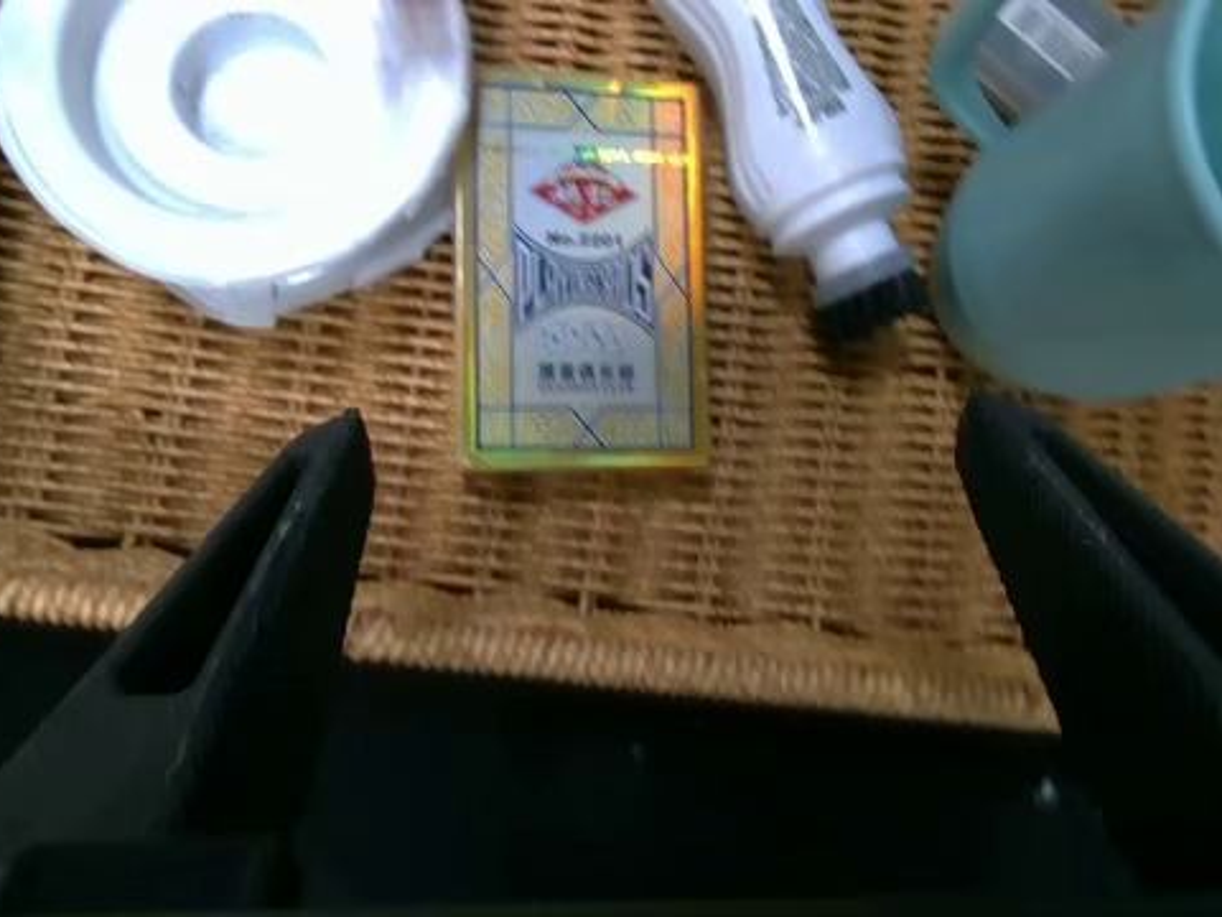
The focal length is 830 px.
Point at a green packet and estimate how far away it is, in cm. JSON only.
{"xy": [576, 177], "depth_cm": 20.4}
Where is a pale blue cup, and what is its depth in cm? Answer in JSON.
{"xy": [1187, 227], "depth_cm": 13.6}
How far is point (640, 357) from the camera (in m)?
0.203
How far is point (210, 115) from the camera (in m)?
0.193
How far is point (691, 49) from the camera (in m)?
0.212
